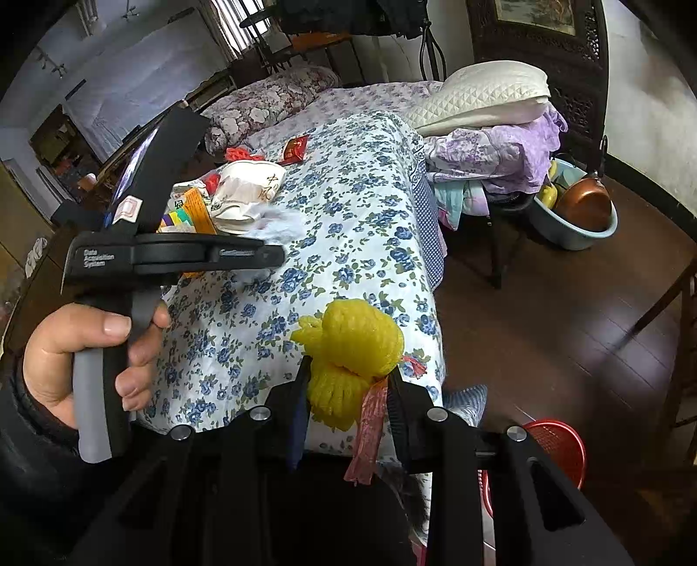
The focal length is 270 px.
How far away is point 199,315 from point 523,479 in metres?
0.28

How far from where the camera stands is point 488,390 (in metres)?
0.56

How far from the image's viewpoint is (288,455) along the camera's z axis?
6.3 cm

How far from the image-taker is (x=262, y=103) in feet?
3.52

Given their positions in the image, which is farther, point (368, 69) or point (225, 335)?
point (368, 69)

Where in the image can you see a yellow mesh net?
(352, 335)

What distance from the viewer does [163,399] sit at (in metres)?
0.20

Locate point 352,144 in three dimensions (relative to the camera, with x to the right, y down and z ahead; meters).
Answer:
(0.003, -0.210, 0.328)

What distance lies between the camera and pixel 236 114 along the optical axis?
1.03 m

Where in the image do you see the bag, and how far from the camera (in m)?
[283, 224], 0.246 m

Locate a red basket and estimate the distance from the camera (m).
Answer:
(553, 444), 0.360 m

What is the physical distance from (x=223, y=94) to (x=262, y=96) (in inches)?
92.13

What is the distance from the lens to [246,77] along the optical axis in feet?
7.14

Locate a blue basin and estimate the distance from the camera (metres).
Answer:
[574,235], 0.568 metres

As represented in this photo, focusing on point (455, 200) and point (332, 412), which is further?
point (455, 200)

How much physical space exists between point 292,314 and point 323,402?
113mm

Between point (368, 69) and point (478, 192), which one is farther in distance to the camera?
point (368, 69)

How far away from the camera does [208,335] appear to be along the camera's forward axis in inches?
8.69

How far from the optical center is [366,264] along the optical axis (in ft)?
0.68

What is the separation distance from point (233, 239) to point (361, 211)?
13.8 centimetres

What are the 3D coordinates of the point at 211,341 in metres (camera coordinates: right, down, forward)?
(-0.123, 0.040, 0.216)
